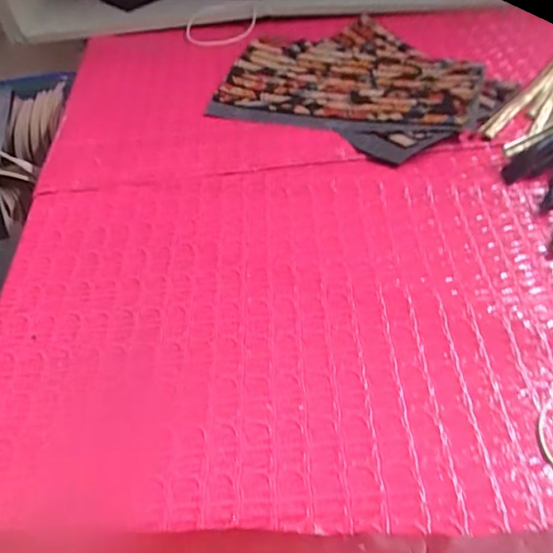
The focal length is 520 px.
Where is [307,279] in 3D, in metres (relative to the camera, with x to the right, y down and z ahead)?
(0.019, 0.002, 0.324)

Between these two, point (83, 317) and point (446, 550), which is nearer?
point (446, 550)

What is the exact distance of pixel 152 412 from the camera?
0.902ft

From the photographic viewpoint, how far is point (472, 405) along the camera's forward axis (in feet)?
0.86

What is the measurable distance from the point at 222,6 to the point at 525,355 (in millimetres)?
460

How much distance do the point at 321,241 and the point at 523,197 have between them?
14.1cm

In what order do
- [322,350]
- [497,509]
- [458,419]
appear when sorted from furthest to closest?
[322,350] → [458,419] → [497,509]

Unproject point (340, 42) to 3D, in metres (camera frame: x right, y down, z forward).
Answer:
(0.061, -0.223, 0.499)

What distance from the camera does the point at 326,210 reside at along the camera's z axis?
0.36 meters

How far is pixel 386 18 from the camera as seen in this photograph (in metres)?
0.49

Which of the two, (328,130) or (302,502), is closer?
(302,502)

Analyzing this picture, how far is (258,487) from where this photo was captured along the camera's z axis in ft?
0.79

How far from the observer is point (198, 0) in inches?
22.82

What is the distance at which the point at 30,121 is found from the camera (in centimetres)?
67.8

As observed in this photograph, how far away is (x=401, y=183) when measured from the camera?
1.210 ft

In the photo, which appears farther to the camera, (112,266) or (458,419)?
(112,266)

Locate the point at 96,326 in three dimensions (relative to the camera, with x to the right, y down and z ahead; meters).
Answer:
(-0.109, 0.031, 0.317)

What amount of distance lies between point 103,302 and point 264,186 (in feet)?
0.46

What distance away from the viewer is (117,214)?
0.39m

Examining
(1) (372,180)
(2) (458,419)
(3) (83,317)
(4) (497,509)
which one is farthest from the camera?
(1) (372,180)

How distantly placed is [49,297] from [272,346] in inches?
6.01

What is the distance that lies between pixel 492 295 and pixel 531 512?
0.395ft

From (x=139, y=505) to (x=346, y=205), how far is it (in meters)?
0.23
